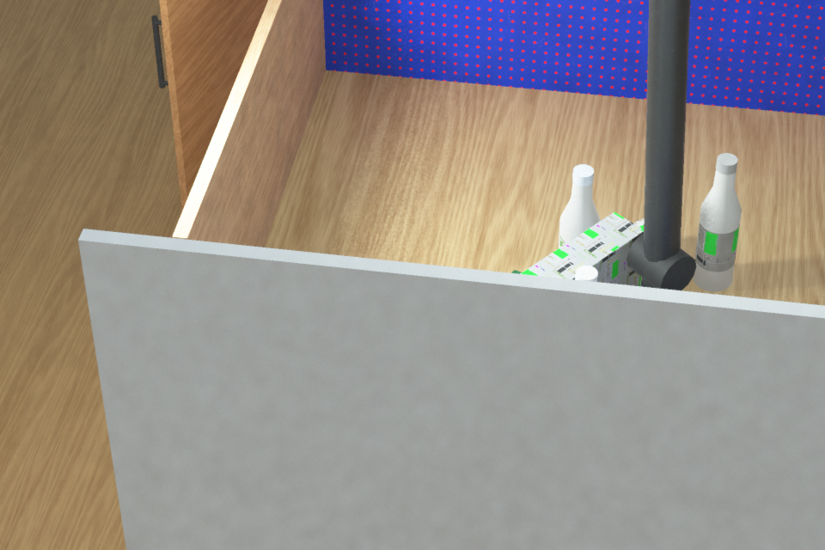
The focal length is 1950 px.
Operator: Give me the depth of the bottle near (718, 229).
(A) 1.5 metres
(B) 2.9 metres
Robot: B
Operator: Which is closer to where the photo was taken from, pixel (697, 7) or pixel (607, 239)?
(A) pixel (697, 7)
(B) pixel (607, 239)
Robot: B
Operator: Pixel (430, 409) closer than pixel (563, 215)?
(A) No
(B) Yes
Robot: B
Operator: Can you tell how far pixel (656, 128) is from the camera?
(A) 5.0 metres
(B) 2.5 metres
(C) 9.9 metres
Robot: B
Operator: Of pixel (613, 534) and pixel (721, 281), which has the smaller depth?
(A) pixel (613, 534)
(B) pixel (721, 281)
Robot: A
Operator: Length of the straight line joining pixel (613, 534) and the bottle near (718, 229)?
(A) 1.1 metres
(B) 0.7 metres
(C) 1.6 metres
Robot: B
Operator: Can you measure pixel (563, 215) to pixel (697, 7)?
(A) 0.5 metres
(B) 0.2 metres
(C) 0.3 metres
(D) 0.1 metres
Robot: A
